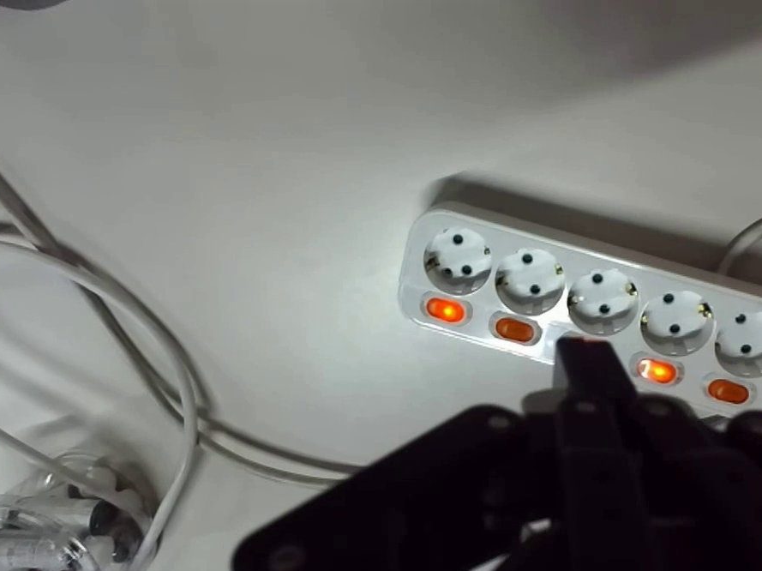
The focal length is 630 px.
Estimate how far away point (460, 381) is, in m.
0.420
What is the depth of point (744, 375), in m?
0.351
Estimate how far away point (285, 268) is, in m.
0.405
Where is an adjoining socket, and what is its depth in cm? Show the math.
Location: (457, 251)
Opposite edges: (424, 261), (491, 261)
Span in the image = 491 - 424 = 67 px
Actual span ≈ 3.9 cm
Depth = focal length * actual span / span in the image = 630 * 3.9 / 67 = 36.7 cm
